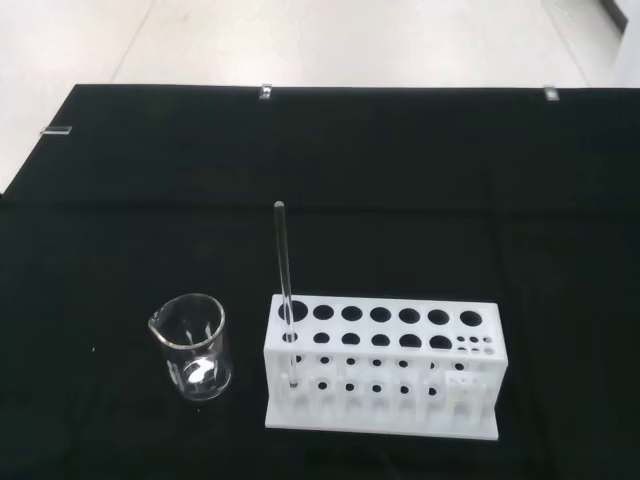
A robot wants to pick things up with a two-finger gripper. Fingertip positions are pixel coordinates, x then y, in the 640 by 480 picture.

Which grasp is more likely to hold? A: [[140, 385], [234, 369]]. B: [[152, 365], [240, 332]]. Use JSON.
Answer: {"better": "B", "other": "slips"}

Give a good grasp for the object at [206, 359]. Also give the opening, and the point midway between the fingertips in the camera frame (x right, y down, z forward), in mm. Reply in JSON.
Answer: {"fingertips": [[146, 351], [236, 326]], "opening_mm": 90, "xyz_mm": [-130, 98, 612]}

